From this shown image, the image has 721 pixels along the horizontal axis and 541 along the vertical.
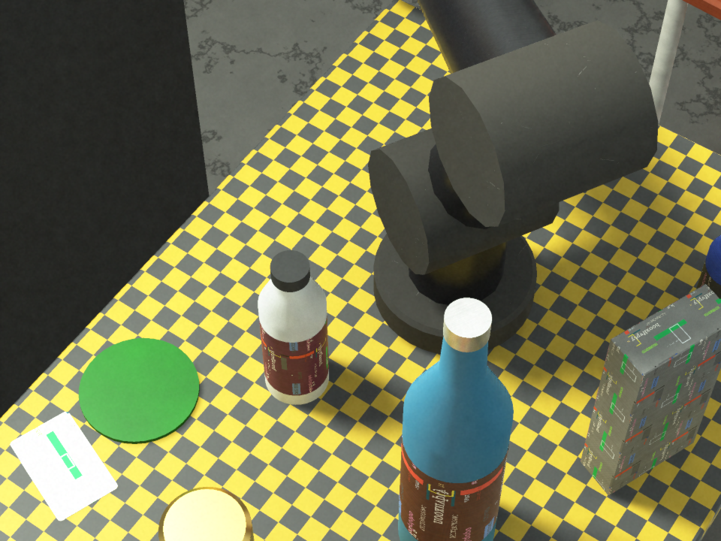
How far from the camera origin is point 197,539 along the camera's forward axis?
107.0 cm

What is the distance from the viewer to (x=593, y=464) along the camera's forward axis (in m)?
1.22

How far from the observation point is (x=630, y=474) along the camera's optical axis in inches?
47.92

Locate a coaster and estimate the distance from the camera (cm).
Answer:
(139, 391), 127.6 cm

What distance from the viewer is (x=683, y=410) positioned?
1179 mm

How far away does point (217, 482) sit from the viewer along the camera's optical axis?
1.23 meters

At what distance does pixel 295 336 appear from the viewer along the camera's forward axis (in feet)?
3.90

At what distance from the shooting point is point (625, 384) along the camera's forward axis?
110.5 cm

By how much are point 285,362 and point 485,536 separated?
20.9 centimetres

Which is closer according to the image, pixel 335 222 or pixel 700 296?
pixel 700 296

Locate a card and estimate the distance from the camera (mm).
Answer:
(63, 466), 1239 mm

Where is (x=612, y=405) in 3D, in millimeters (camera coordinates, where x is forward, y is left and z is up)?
(1140, -187, -100)

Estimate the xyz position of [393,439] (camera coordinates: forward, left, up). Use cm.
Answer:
(125.5, -2.7, -13.8)

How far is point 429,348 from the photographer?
1295mm

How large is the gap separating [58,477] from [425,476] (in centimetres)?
33.2

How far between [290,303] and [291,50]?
4.988 ft

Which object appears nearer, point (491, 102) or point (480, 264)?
point (491, 102)

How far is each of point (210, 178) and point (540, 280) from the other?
47.45 inches

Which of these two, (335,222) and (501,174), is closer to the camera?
(501,174)
